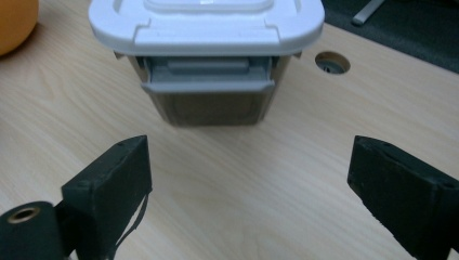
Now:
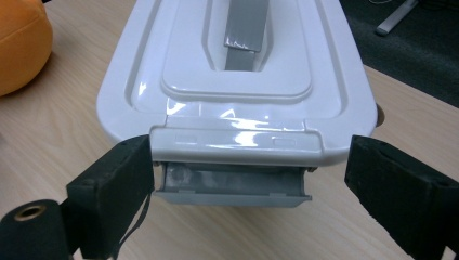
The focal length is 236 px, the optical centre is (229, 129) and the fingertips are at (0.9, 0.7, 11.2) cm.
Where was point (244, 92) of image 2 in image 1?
[215, 4]
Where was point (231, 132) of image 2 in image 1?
[204, 30]
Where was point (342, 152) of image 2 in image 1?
[296, 37]
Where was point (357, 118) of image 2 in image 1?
[308, 16]
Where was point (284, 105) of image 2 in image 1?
[249, 14]
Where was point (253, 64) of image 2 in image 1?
out of view
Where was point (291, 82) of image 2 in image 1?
out of view
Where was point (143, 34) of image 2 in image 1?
out of view
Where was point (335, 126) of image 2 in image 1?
[290, 22]
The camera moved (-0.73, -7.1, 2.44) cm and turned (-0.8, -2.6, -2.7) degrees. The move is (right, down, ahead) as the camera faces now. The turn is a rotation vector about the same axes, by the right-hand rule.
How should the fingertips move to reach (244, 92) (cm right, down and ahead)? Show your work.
Match in image 1: (215, 4)
Lens distortion: small
Corrected for the turn = (215, 4) rotated by (0.8, 2.6, 2.7) degrees = (232, 0)
Parallax in y = 0 - 92 = -92 px
Pixels from centre = 0 - 129 = -129 px
Depth = (focal length × move down - pixels from centre × move ahead) / parallax = (236 × (-7.1) - (-129) × 2.44) / (-92) = (-1675.6 - (-314.76)) / (-92) = -1360.84 / (-92) = 14.8 cm
Right of the camera = (x - centre x) × depth / focal length = (244 - 229) × 14.8 / 236 = 0.9 cm
Down from the camera = (y - centre y) × depth / focal length = (92 - 129) × 14.8 / 236 = -2.3 cm
Offset = (right, down, depth) - fingertips = (0.9, -2.3, 14.8) - (0.9, 0.7, 11.2) = (0.0, -3.0, 3.6) cm
Is that point where the fingertips would close? no
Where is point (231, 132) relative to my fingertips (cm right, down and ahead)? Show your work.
Match in image 1: (204, 30)
Lens distortion: small
Corrected for the turn = (204, 30) rotated by (0.8, 2.6, 2.7) degrees = (219, 26)
Parallax in y = 26 - 132 = -106 px
Pixels from centre = 26 - 129 = -103 px
Depth = (focal length × move down - pixels from centre × move ahead) / parallax = (236 × (-7.1) - (-103) × 2.44) / (-106) = (-1675.6 - (-251.32)) / (-106) = -1424.28 / (-106) = 13.4 cm
Right of the camera = (x - centre x) × depth / focal length = (231 - 229) × 13.4 / 236 = 0.1 cm
Down from the camera = (y - centre y) × depth / focal length = (132 - 129) × 13.4 / 236 = 0.2 cm
Offset = (right, down, depth) - fingertips = (0.1, 0.2, 13.4) - (0.9, 0.7, 11.2) = (-0.8, -0.5, 2.2) cm
Is that point where the fingertips would close? no
